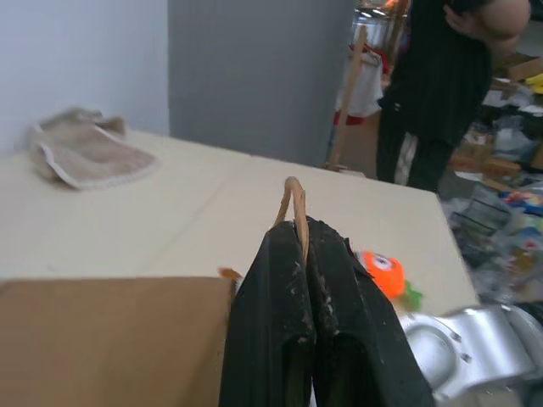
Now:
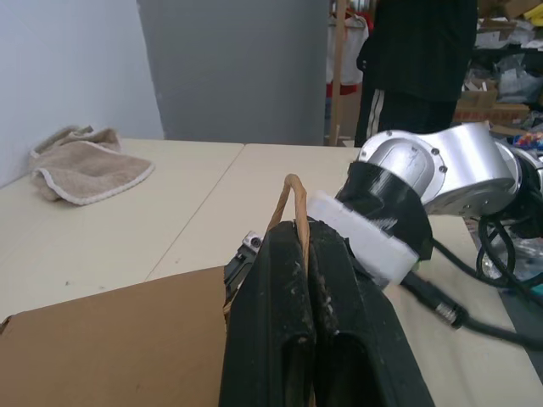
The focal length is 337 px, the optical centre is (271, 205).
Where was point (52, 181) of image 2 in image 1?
[52, 158]
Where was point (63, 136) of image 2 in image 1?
[70, 116]
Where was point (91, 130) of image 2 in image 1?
[100, 115]
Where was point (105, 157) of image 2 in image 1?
[110, 144]
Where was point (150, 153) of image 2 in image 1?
[155, 149]
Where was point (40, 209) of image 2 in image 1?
[34, 185]
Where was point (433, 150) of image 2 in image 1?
moved
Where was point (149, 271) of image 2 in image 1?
[142, 268]
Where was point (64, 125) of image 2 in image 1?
[72, 105]
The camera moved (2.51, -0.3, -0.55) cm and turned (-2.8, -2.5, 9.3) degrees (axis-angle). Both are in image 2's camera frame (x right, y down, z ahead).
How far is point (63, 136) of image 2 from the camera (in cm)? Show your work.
Same point in image 1: (70, 116)
Lens distortion: small
With the camera's turn undone = (70, 116) rotated by (2.8, 2.5, -9.3) degrees = (74, 133)
Disparity in x = 74 - 63 = 11 px
Pixels from centre = 74 - 271 = -197 px
Depth = (focal length * move right - pixels from centre * move ahead) / disparity = (337 * 2.51 - (-197) * (-0.55)) / 11 = (845.87 - 108.35) / 11 = 737.52 / 11 = 67.0 cm
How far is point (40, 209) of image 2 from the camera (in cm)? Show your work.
Same point in image 1: (34, 185)
Lens distortion: small
With the camera's turn undone = (34, 185) rotated by (2.8, 2.5, -9.3) degrees = (54, 206)
Disparity in x = 54 - 40 = 14 px
Pixels from centre = 54 - 271 = -217 px
Depth = (focal length * move right - pixels from centre * move ahead) / disparity = (337 * 2.51 - (-217) * (-0.55)) / 14 = (845.87 - 119.35) / 14 = 726.52 / 14 = 51.9 cm
